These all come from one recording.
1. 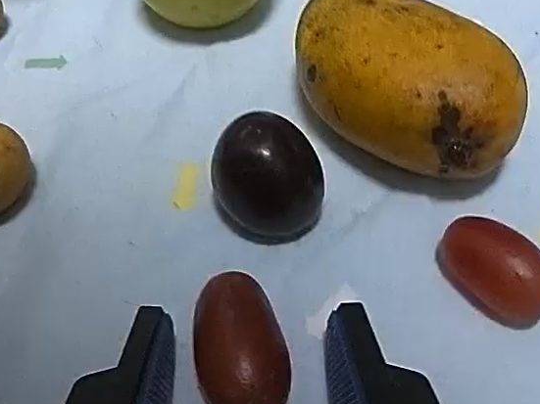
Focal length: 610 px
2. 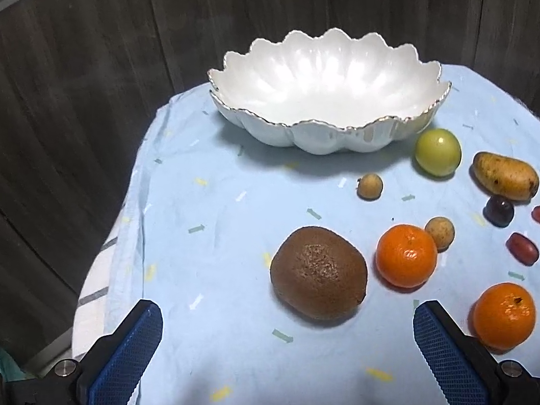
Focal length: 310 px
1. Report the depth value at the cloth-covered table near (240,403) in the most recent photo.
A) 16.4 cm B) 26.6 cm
A
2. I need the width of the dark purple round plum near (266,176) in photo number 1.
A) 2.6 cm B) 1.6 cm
A
